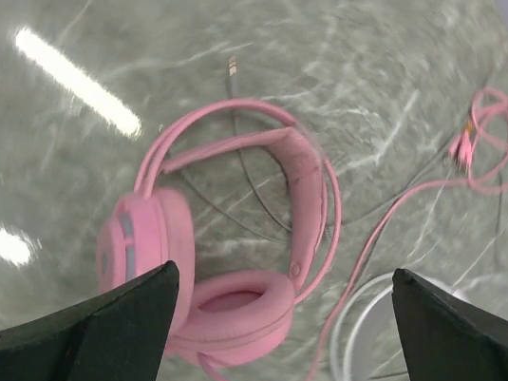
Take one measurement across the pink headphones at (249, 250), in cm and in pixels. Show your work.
True size: about 21.3 cm
Opposite edges: (185, 358), (313, 144)
Apparent size = sqrt((313 - 185)^2 + (358 - 144)^2) = 249 px
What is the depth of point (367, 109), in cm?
40.4
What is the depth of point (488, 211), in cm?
53.4
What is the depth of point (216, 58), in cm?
32.0
